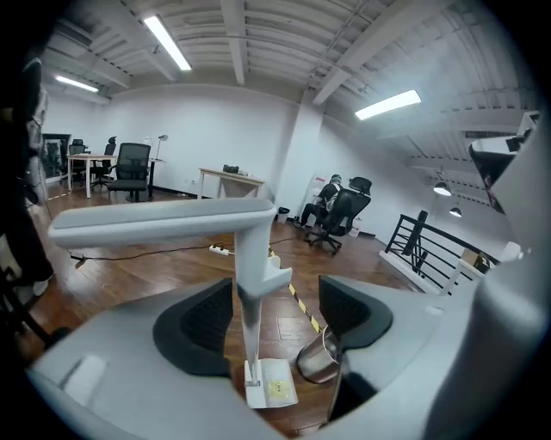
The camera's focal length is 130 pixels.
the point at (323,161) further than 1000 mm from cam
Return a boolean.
true
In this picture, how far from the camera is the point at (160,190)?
about 242.8 cm
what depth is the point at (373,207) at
about 335.9 cm
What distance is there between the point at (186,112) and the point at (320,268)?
about 379.8 cm
